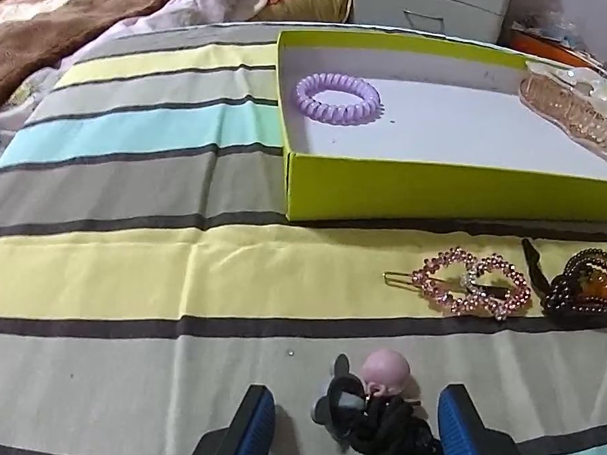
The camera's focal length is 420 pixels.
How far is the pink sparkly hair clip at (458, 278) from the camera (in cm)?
16.5
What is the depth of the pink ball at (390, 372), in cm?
13.4
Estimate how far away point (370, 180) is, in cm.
16.0
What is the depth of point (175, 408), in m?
0.120
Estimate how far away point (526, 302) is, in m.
0.165
